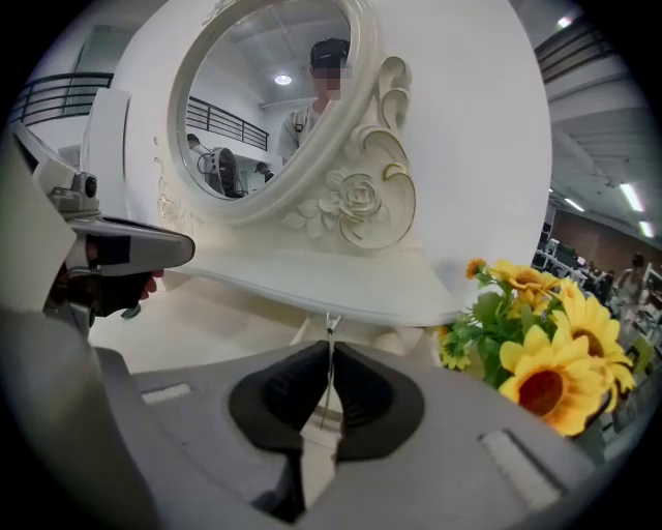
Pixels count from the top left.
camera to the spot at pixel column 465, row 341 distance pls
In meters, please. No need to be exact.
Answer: 0.11 m
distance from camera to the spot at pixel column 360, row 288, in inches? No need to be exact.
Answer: 7 in
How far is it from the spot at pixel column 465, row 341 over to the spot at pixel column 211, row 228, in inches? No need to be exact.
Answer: 18 in
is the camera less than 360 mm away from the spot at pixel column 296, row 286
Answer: Yes
